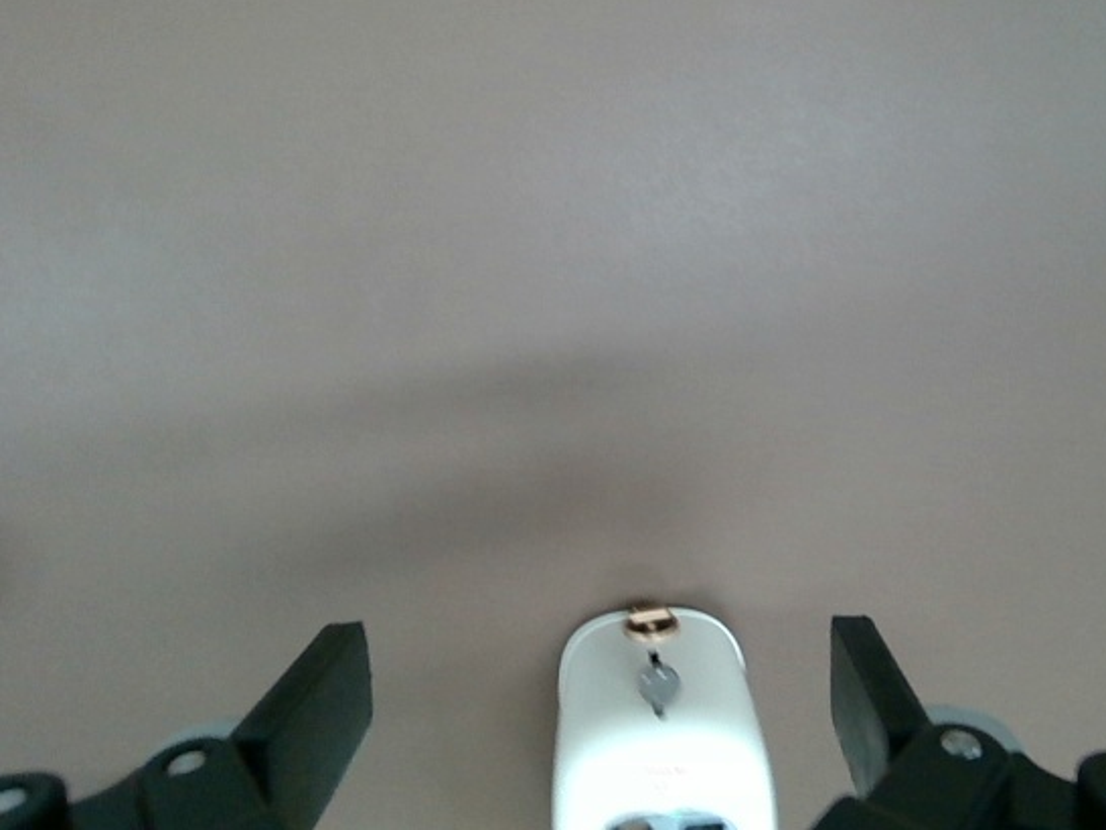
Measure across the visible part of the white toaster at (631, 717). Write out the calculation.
Actual span ≈ 13.0 cm
Endpoints: (558, 717), (756, 717)
Span in the image = 756 − 558 = 198 px
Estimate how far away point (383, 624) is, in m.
0.596
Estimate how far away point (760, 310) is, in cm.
57.8
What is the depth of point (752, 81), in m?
0.558
